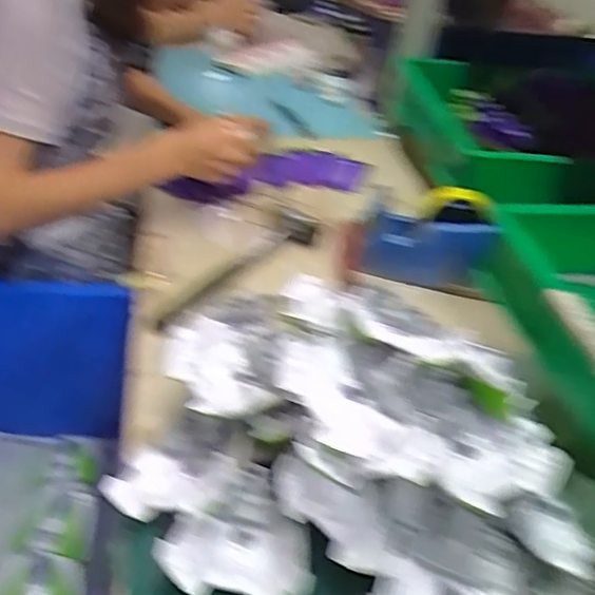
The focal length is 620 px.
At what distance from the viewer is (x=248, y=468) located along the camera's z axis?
1.690ft

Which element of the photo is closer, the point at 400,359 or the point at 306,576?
the point at 306,576

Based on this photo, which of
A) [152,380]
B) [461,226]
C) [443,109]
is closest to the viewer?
[152,380]

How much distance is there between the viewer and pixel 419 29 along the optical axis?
1192 mm

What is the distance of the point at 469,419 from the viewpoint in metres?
0.51

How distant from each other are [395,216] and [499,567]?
1.482 feet

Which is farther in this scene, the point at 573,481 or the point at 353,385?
the point at 573,481

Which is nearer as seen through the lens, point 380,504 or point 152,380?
point 380,504

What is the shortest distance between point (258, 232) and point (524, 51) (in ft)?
2.13

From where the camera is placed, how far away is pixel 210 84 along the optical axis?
1.32m

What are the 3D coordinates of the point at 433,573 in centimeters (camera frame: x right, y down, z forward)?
(9.6, 19.5, 43.8)

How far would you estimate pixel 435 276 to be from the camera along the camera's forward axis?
755 mm

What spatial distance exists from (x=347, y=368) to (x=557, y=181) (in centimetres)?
55.9

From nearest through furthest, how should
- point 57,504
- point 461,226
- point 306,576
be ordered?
point 306,576 < point 461,226 < point 57,504

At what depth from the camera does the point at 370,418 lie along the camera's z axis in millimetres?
474

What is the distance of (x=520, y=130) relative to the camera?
866 mm

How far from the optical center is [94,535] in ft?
2.71

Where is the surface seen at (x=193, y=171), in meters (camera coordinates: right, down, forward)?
(-0.131, -0.159, 0.781)

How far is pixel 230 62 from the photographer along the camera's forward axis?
129.0cm

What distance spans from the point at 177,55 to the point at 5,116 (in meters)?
0.77

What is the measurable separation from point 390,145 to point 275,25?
1.790 ft

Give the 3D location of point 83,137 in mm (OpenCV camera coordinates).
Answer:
(-281, -210, 814)

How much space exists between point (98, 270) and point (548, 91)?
2.372 ft
